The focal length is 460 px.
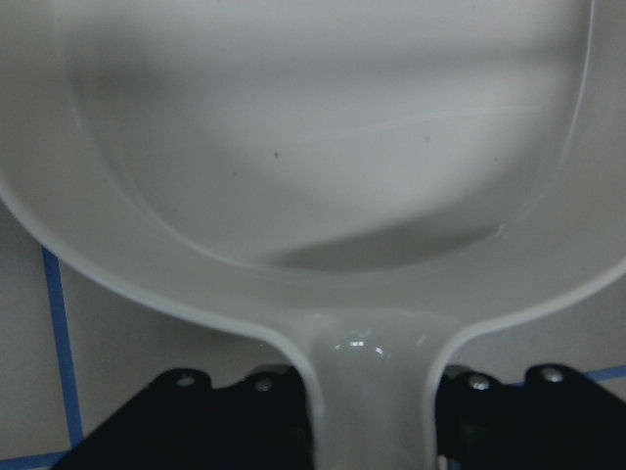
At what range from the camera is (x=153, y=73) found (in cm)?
18.7

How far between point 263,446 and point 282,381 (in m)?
0.020

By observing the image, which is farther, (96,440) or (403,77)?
(403,77)

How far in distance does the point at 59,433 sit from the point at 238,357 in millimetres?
139

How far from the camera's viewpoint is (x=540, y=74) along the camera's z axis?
202mm

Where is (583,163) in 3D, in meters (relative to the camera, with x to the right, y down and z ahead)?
(0.110, -0.030, 0.191)

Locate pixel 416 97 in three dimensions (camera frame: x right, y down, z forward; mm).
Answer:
(41, -59, 197)

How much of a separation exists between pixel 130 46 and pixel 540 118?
6.95 inches

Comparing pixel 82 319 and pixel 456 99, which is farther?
pixel 82 319

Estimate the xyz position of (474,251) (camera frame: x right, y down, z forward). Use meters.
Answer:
(0.063, 0.007, 0.187)

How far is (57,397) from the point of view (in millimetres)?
331

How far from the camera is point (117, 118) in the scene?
0.185 meters

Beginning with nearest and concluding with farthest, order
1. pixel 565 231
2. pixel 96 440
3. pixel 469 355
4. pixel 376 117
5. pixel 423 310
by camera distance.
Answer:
pixel 96 440 < pixel 423 310 < pixel 565 231 < pixel 376 117 < pixel 469 355

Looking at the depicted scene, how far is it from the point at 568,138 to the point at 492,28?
5.8cm

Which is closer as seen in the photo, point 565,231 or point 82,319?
point 565,231

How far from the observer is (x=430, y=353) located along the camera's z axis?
0.399ft

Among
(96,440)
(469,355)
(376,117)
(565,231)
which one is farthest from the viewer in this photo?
(469,355)

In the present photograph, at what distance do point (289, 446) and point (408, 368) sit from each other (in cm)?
4.0

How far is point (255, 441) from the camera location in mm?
93

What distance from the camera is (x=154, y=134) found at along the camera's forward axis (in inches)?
7.39

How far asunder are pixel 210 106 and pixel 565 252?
0.149m

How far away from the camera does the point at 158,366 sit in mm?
341

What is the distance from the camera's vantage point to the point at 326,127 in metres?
0.193
